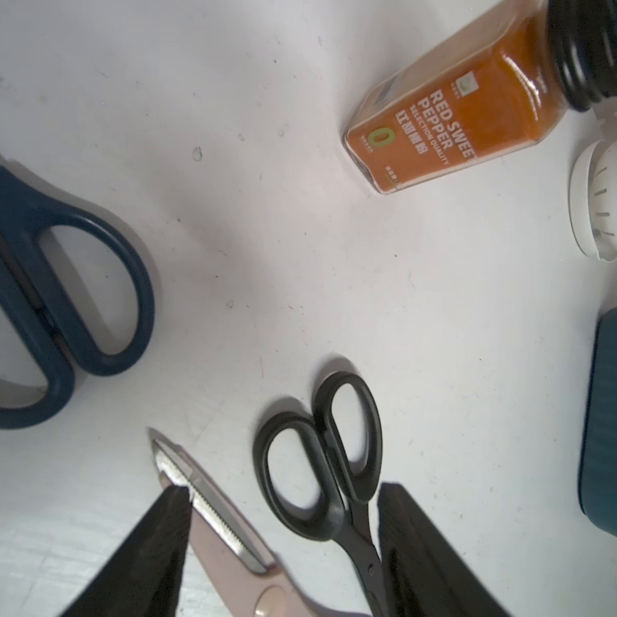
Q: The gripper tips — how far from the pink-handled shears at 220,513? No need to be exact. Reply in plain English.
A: The straight-line distance between the gripper tips and the pink-handled shears at 220,513 is 7 cm.
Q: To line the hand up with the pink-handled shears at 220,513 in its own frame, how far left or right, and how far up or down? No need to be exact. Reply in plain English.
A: Aligning the claw with the pink-handled shears at 220,513 in the gripper's own frame takes 3 cm to the left and 5 cm down.
